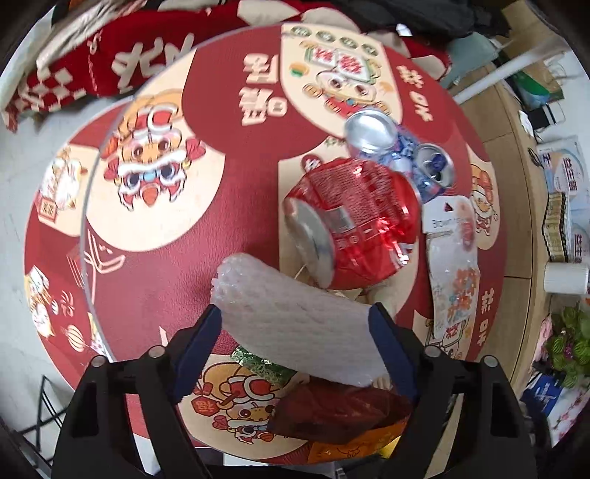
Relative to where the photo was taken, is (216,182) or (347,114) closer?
(216,182)

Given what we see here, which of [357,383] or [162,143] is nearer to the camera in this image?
[357,383]

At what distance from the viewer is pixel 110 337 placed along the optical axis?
0.142 m

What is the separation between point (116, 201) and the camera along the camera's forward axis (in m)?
0.147

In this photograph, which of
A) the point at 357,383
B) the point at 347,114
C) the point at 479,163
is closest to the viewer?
the point at 357,383

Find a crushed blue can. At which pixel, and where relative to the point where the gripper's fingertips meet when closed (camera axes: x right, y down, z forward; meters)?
(402, 151), offset (0.111, -0.130, 0.068)

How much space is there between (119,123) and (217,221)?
146 millimetres

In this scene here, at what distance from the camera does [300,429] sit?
0.495 ft

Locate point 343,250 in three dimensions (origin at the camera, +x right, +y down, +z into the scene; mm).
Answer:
(32, 4, 142)

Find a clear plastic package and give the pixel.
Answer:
[454, 265]

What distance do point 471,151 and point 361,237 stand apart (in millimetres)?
286

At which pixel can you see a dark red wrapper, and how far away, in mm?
[339, 413], 152 mm

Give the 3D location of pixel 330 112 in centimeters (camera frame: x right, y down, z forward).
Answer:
(3.6, -12.8, 19.2)

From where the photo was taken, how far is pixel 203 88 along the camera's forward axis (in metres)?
0.163

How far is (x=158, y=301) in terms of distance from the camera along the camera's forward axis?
15.6 centimetres

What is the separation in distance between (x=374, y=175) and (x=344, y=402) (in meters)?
0.189

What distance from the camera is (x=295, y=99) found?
0.184 meters

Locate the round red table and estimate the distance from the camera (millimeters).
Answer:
[229, 166], 171 millimeters

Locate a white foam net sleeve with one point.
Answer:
(296,324)

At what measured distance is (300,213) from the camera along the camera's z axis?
13.7cm

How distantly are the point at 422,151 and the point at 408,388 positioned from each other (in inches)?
8.49

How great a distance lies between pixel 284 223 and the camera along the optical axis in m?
0.181

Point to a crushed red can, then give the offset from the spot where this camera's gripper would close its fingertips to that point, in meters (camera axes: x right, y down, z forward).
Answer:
[354,221], offset (0.044, -0.051, 0.027)
